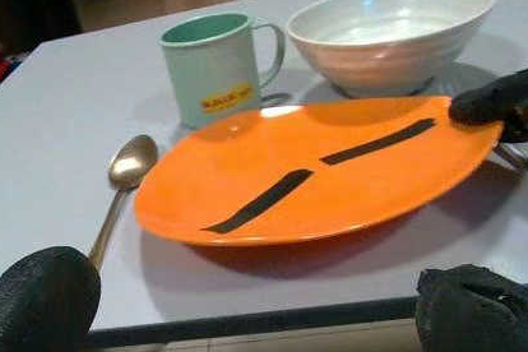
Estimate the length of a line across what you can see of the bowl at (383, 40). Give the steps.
Real size ≈ 13.0 cm
Edges: (302, 55), (480, 24)
Size in the image = √((480 − 302)² + (55 − 24)²) = 181 px
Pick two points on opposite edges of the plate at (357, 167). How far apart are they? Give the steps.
Real size ≈ 21.5 cm
Edges: (139, 188), (485, 156)
Size in the image = √((485 − 139)² + (188 − 156)²) = 347 px
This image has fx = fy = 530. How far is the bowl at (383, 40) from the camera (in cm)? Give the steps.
Depth = focal length × real size ÷ size in the image = 530 × 13.0 ÷ 181 = 38.1 cm
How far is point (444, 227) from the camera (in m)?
0.30
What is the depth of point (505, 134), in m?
0.31
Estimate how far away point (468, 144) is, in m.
0.31
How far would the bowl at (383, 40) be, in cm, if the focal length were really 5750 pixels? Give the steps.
Depth = focal length × real size ÷ size in the image = 5750 × 13.0 ÷ 181 = 413.0 cm
